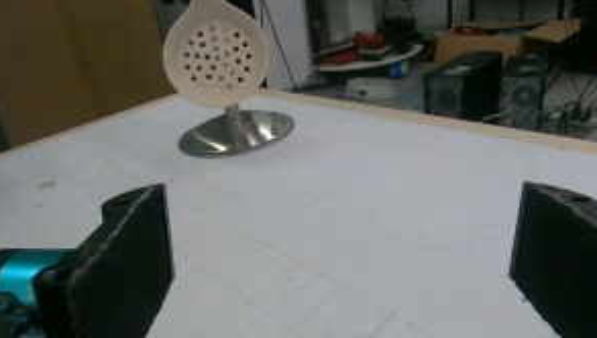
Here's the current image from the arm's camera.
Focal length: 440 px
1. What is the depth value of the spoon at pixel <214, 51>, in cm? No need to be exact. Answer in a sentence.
Measured from the camera, the spoon at pixel <214, 51> is 51 centimeters away.
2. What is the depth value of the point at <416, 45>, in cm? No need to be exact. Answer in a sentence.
Measured from the camera, the point at <416, 45> is 331 centimeters away.
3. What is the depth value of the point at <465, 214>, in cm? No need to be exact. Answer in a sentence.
Measured from the camera, the point at <465, 214> is 33 centimeters away.
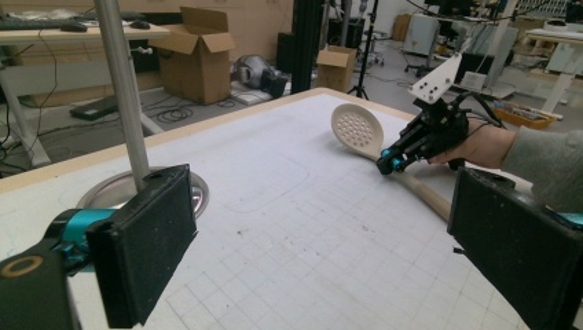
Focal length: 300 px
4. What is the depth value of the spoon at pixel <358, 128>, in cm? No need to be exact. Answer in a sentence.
Measured from the camera, the spoon at pixel <358, 128> is 52 centimeters away.
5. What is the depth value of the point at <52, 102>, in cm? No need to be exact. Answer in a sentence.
Measured from the camera, the point at <52, 102> is 210 centimeters away.
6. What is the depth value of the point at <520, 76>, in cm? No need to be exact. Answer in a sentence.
Measured from the camera, the point at <520, 76> is 346 centimeters away.
